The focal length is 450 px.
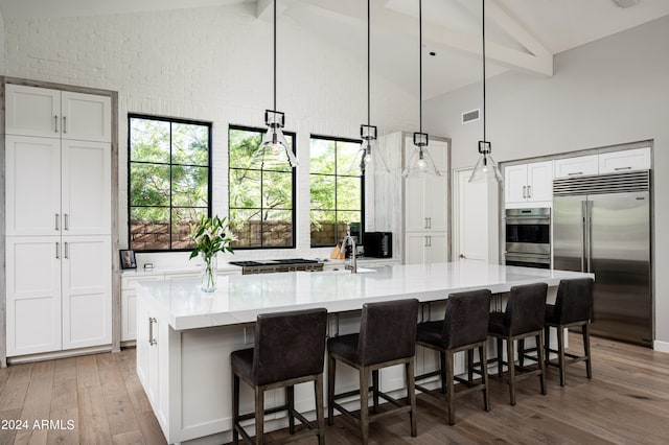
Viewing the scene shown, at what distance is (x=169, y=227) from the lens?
5562 mm

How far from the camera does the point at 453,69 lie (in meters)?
6.62

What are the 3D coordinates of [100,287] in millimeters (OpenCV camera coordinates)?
(-2391, 669, 4578)

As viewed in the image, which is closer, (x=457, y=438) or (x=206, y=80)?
(x=457, y=438)

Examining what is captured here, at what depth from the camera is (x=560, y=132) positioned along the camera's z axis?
5648 millimetres

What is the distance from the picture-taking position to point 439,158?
7.08 metres

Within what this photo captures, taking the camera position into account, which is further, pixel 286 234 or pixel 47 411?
pixel 286 234

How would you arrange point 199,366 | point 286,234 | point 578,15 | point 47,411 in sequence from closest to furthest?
1. point 199,366
2. point 47,411
3. point 578,15
4. point 286,234

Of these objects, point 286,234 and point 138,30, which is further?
point 286,234

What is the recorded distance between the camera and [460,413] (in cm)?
318

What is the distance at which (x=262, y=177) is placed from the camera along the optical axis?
20.5 feet

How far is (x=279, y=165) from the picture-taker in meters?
3.26

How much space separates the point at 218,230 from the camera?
291 cm

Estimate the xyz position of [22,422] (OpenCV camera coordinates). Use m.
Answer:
(-2.11, 1.35, 3.02)

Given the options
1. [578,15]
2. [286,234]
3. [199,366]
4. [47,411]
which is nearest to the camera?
[199,366]

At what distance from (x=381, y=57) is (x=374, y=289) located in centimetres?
473

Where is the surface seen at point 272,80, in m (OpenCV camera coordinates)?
(-0.86, -1.95, 6.17)

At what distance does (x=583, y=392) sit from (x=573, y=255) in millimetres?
2328

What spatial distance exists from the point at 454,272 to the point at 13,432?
3.55m

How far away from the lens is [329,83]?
6715mm

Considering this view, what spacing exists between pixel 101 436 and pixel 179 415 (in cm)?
70

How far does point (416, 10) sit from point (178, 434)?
519 cm

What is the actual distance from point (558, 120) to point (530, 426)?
4.09 m
